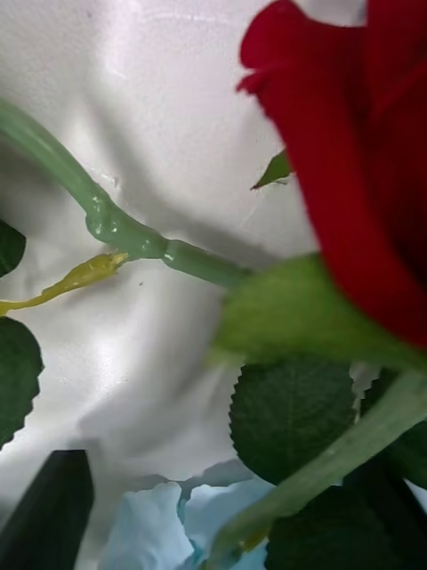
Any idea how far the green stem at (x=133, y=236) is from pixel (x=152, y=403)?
About 5.3 cm
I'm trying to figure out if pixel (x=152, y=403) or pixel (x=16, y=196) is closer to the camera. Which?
Pixel (x=16, y=196)
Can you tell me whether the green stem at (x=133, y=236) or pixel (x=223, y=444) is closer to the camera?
The green stem at (x=133, y=236)
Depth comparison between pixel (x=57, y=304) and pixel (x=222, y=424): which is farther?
Pixel (x=222, y=424)
